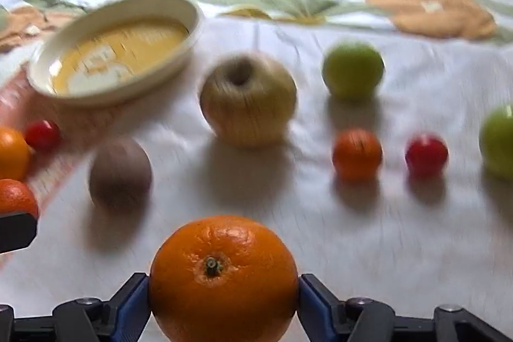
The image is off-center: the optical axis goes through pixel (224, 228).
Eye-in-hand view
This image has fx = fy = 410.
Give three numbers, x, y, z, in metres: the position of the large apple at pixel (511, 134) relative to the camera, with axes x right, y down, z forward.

(0.205, -0.036, 0.234)

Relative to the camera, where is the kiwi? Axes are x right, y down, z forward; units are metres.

(-0.070, -0.013, 0.287)

